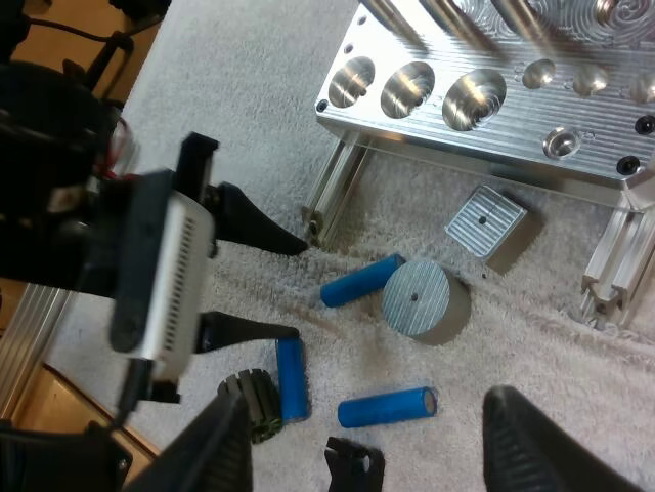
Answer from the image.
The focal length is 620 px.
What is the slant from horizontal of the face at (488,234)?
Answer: about 1°
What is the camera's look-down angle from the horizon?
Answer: about 47°
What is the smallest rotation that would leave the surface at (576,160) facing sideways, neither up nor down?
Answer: about 88°
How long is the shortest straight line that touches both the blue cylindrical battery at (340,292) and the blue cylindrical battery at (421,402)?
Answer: about 70 mm
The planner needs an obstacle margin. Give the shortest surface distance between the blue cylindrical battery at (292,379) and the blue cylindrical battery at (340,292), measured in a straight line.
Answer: about 35 mm
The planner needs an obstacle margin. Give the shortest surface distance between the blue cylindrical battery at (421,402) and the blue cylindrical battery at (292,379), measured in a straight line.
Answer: about 34 mm
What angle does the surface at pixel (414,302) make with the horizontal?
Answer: about 1°
